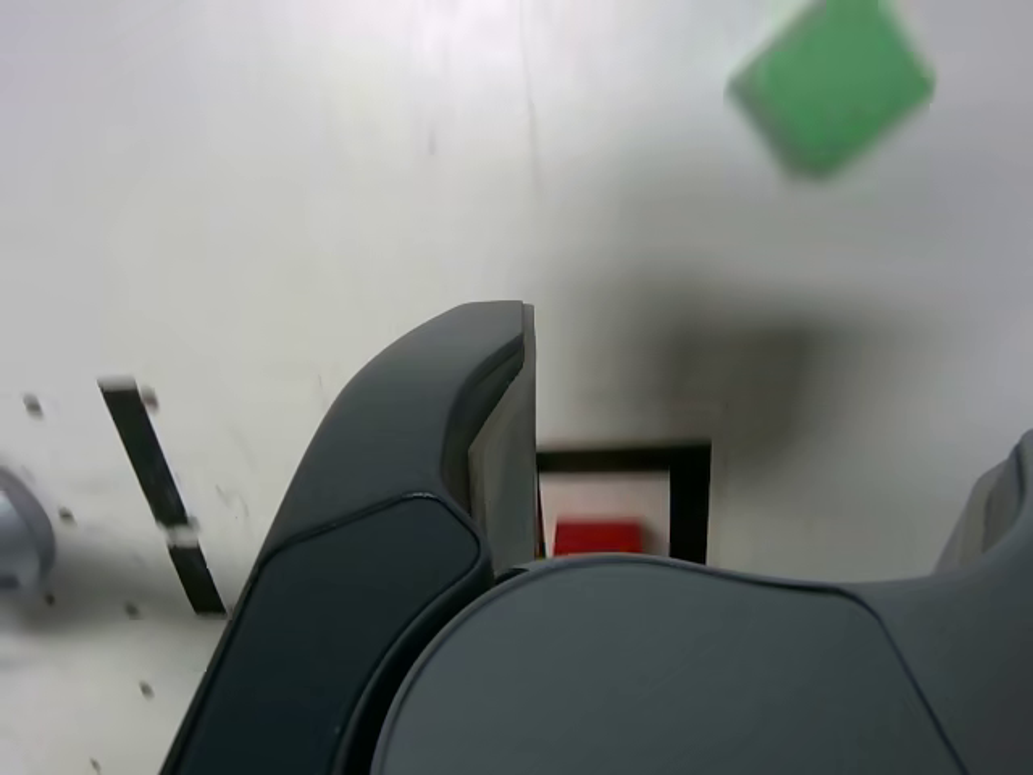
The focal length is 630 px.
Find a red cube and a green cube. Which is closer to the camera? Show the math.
Red cube: at (598, 535), depth ≈ 29.6 cm
Green cube: at (830, 81), depth ≈ 19.9 cm
Depths: 19.9 < 29.6
Closer: green cube
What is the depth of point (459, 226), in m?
0.253
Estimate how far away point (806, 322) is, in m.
0.253
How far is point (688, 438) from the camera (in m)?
0.282
